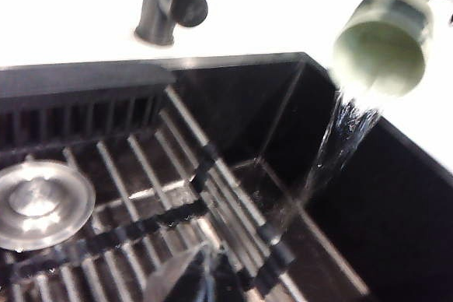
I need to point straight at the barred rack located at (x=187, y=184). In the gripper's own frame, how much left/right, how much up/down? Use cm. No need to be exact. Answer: 5 cm to the left; 16 cm down
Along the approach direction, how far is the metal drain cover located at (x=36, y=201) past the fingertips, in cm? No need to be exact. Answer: 15 cm
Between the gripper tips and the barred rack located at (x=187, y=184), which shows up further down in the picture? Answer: the gripper tips
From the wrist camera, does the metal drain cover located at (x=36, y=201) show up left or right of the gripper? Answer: left
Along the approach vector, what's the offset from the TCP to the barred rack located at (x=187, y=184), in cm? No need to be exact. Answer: 22 cm
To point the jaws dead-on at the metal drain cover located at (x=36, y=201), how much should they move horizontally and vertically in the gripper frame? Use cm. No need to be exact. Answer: 16 cm to the left; 12 cm down
